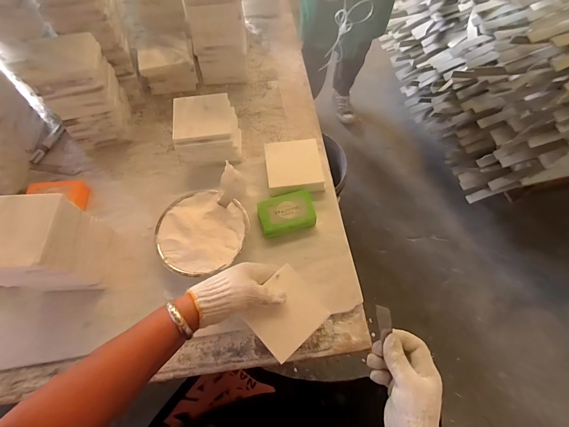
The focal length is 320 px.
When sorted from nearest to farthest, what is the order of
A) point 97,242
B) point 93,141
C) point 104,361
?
1. point 104,361
2. point 97,242
3. point 93,141

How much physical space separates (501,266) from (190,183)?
4.818 feet

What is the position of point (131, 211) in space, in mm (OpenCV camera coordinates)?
(-283, -3, 585)

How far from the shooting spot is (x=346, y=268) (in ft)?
1.703

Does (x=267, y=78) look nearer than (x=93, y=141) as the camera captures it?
No

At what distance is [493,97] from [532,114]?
0.152 metres

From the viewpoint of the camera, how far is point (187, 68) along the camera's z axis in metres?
0.675

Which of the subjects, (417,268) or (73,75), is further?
(417,268)

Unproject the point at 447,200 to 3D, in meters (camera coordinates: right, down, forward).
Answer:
(0.825, -0.065, 1.604)

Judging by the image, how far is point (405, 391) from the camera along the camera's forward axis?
388mm

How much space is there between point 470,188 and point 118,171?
4.527 ft

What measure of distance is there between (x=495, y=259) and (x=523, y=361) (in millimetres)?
453

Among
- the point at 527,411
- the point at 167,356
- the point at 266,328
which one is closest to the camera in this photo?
the point at 167,356

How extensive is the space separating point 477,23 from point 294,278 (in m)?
1.372

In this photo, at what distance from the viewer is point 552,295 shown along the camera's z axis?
1.352 metres

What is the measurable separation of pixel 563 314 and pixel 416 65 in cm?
129.7

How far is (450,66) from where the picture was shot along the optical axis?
143.6cm

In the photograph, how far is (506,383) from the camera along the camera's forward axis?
118.0cm

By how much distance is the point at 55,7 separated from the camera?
55.5 cm

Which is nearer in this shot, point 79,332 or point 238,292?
point 238,292

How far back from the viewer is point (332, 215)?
1.873 ft

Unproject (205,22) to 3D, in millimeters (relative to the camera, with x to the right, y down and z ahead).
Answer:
(-152, -368, 609)

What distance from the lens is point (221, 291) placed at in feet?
1.326
